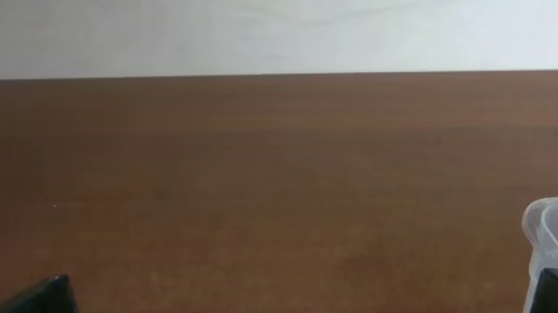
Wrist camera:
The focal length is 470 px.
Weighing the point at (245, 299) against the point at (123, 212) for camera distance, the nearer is the point at (245, 299).
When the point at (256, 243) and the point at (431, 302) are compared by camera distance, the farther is the point at (256, 243).
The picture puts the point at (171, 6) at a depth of 58 cm.
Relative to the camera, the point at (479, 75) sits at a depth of 60 cm.
